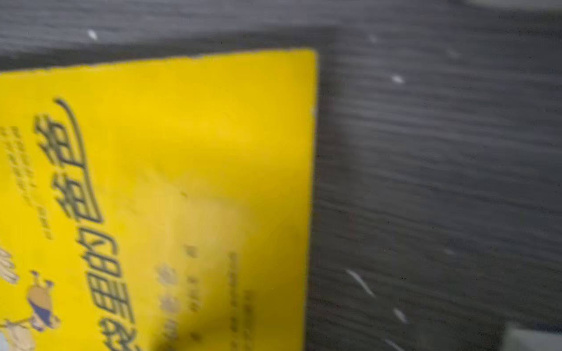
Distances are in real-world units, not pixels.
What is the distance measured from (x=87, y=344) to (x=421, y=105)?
0.404 ft

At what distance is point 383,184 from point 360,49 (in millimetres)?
32

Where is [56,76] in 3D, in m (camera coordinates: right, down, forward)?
(-0.063, -0.026, 0.077)

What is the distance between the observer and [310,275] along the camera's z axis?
8.9 cm

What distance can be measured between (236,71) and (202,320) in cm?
6.4

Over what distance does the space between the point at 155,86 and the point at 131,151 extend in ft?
0.059

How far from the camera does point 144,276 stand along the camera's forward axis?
0.083 metres

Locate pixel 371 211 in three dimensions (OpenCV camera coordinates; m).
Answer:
(0.023, 0.010, 0.084)

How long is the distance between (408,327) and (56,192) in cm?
11.1

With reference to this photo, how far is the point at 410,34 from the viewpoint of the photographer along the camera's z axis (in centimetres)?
7.9

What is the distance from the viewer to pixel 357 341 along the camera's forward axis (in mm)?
88

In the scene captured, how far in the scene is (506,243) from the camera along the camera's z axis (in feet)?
0.264

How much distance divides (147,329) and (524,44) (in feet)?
0.384

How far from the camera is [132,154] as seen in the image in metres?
0.077

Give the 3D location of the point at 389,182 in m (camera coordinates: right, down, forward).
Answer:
(0.027, 0.002, 0.083)

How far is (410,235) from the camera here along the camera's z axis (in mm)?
83

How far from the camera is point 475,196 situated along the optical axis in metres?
0.080

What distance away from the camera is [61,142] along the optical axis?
81 millimetres
